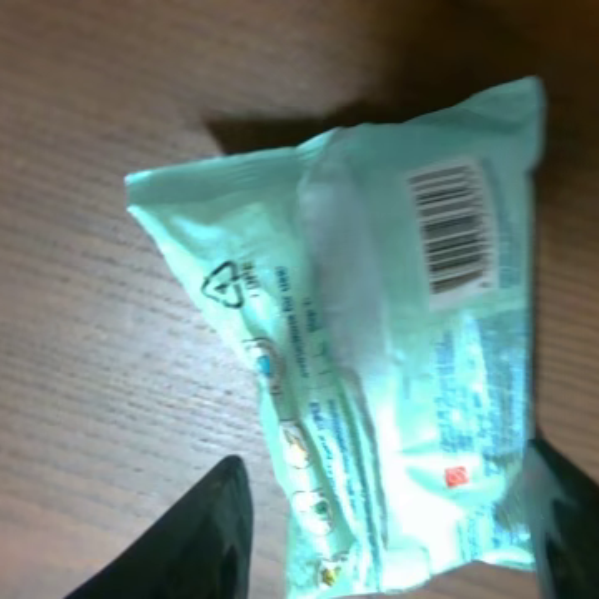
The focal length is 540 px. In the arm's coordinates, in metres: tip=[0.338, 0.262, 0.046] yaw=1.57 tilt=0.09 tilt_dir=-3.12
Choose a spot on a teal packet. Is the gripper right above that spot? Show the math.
Teal packet: at (345, 242)
Spot straight below the gripper: (371, 446)
Offset right in the image ≈ -0.004 m
Offset up in the image ≈ 0.041 m
Image right, in the arm's axes = (cos(yaw), sin(yaw)) = (cos(1.57), sin(1.57)) = (0.001, 1.000)
Image up, in the arm's axes = (-sin(yaw), cos(yaw)) = (-1.000, 0.001)
Move = offset right × image right + offset up × image up = -0.004 × (0.001, 1.000) + 0.041 × (-1.000, 0.001) = (-0.041, -0.004) m
Goal = tip + move = (0.338, 0.262) + (-0.041, -0.004) = (0.297, 0.258) m
Length of the move = √((-0.041)² + (-0.004)²) = 0.041 m
Lined up (within 0.02 m)? 0.041 ≥ 0.02, so no
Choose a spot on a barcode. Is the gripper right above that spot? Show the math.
Barcode: at (448, 188)
Spot straight below the gripper: (371, 446)
Offset right in the image ≈ 0.015 m
Offset up in the image ≈ 0.050 m
Image right, in the arm's axes = (cos(yaw), sin(yaw)) = (cos(1.57), sin(1.57)) = (0.001, 1.000)
Image up, in the arm's axes = (-sin(yaw), cos(yaw)) = (-1.000, 0.001)
Move = offset right × image right + offset up × image up = 0.015 × (0.001, 1.000) + 0.050 × (-1.000, 0.001) = (-0.050, 0.015) m
Goal = tip + move = (0.338, 0.262) + (-0.050, 0.015) = (0.288, 0.277) m
Length of the move = √((-0.050)² + 0.015²) = 0.052 m
Lined up (within 0.02 m)? 0.052 ≥ 0.02, so no
